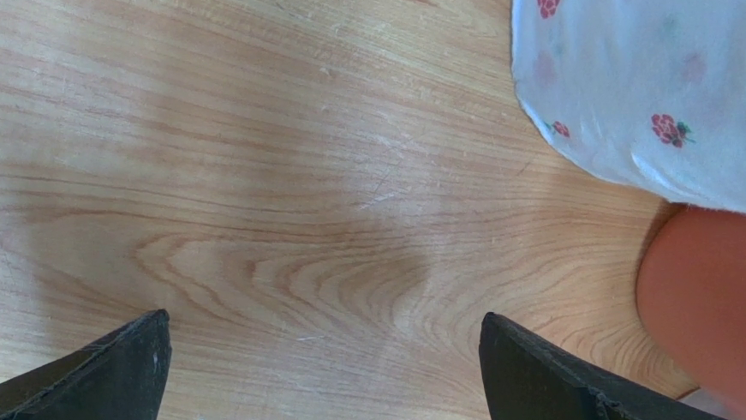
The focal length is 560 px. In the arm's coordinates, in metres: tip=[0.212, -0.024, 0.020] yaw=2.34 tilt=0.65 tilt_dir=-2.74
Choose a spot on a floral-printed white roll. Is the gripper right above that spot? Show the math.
Floral-printed white roll: at (689, 42)
Where the gripper would land: (310, 307)
Error right in the image ~ 0.059 m
Error up in the image ~ 0.071 m
Image right, in the arm's axes = (cos(yaw), sin(yaw)) = (cos(2.34), sin(2.34)) = (-0.696, 0.718)
Image up, in the arm's axes = (-sin(yaw), cos(yaw)) = (-0.718, -0.696)
Move = error right * image right + error up * image up = 0.059 * (-0.696, 0.718) + 0.071 * (-0.718, -0.696) = (-0.092, -0.007) m
Goal = tip + move = (0.212, -0.024) + (-0.092, -0.007) = (0.120, -0.031) m
Distance to move = sqrt((-0.092)**2 + (-0.007)**2) = 0.092 m
Lined up (within 0.02 m)? 0.092 >= 0.02, so no
